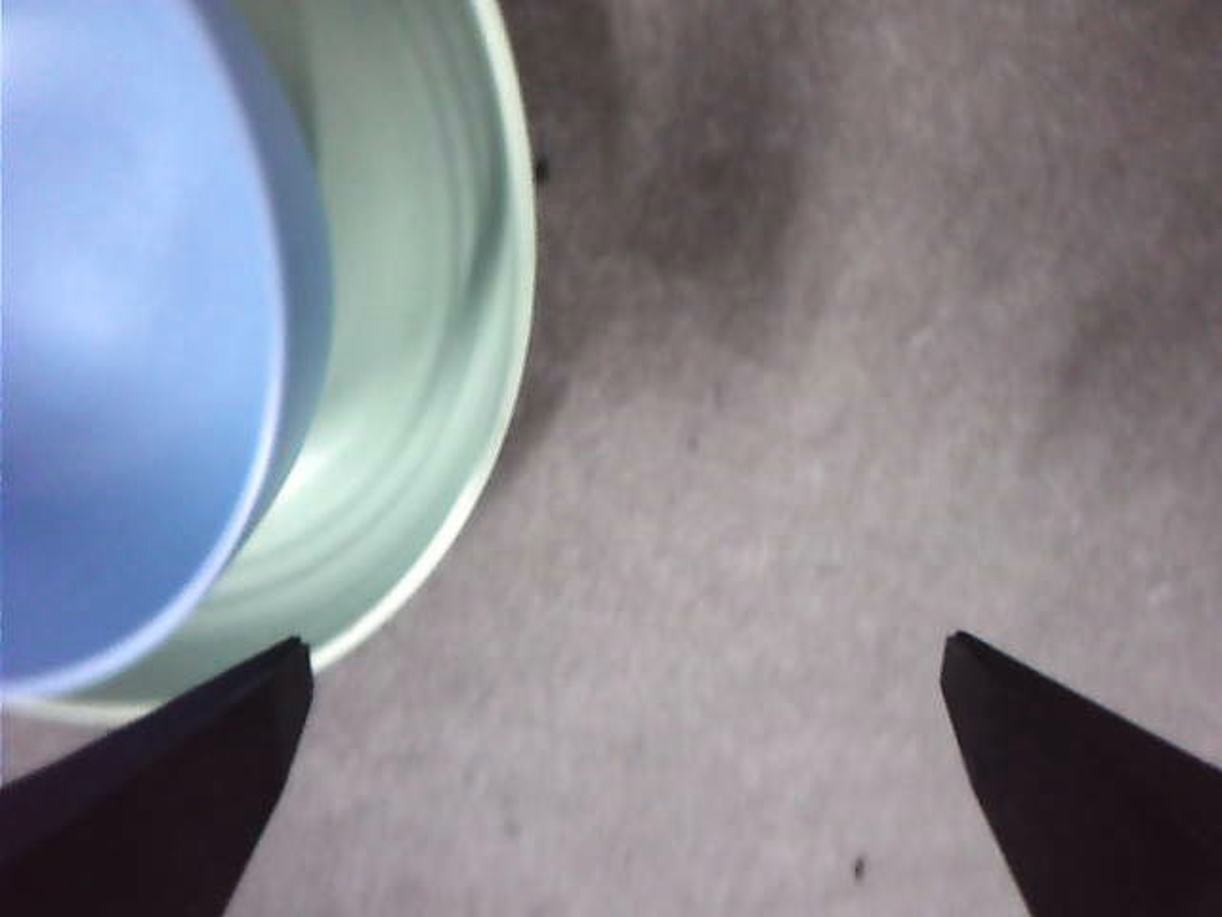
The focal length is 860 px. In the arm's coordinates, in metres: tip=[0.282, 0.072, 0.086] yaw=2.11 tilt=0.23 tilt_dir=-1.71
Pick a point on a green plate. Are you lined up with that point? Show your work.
Green plate: pixel (405, 94)
Going straight down, the gripper lands at: (680, 531)
Error right in the picture ≈ -0.054 m
Error up in the picture ≈ 0.086 m
Picture right, in the arm's axes = (cos(yaw), sin(yaw)) = (cos(2.11), sin(2.11)) = (-0.513, 0.858)
Picture up, in the arm's axes = (-sin(yaw), cos(yaw)) = (-0.858, -0.513)
Move = error right · picture right + error up · picture up = -0.054 · (-0.513, 0.858) + 0.086 · (-0.858, -0.513) = (-0.046, -0.090) m
Target = tip + move = (0.282, 0.072) + (-0.046, -0.090) = (0.236, -0.018) m
Length of the move = √((-0.046)² + (-0.090)²) = 0.101 m
Lined up (within 0.02 m)? 0.101 ≥ 0.02, so no
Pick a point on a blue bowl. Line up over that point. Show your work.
Blue bowl: pixel (167, 268)
Going straight down, the gripper lands at: (680, 531)
Error right in the picture ≈ -0.104 m
Error up in the picture ≈ 0.053 m
Picture right, in the arm's axes = (cos(yaw), sin(yaw)) = (cos(2.11), sin(2.11)) = (-0.513, 0.858)
Picture up, in the arm's axes = (-sin(yaw), cos(yaw)) = (-0.858, -0.513)
Move = error right · picture right + error up · picture up = -0.104 · (-0.513, 0.858) + 0.053 · (-0.858, -0.513) = (0.008, -0.116) m
Target = tip + move = (0.282, 0.072) + (0.008, -0.116) = (0.290, -0.044) m
Length of the move = √(0.008² + (-0.116)²) = 0.116 m
Already lined up (within 0.02 m)? 0.116 ≥ 0.02, so no
